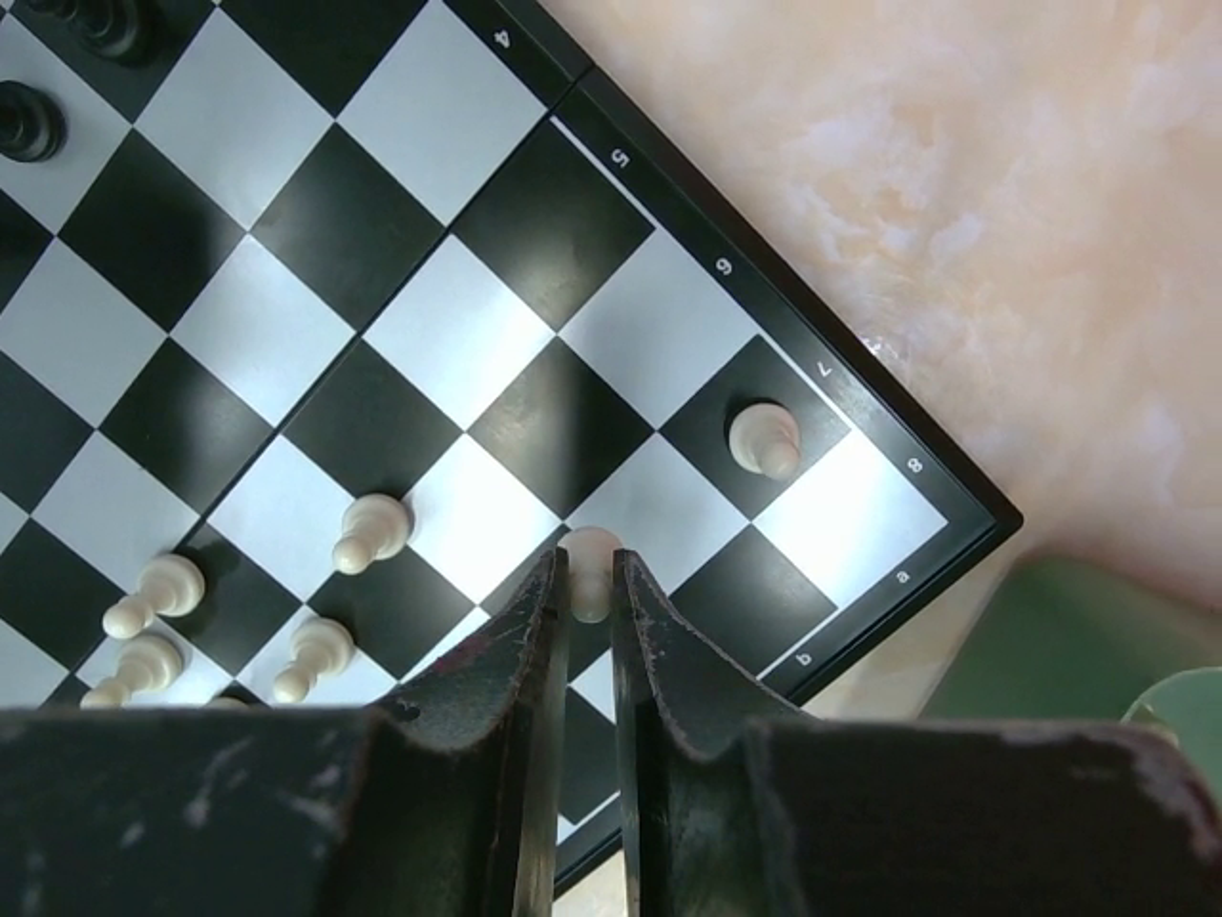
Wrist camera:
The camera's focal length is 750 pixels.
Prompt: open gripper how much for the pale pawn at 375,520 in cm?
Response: 1.4

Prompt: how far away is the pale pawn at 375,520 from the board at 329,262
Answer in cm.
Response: 5.9

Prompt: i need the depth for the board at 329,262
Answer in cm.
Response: 16.5

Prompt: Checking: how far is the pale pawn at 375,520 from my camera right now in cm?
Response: 17.4

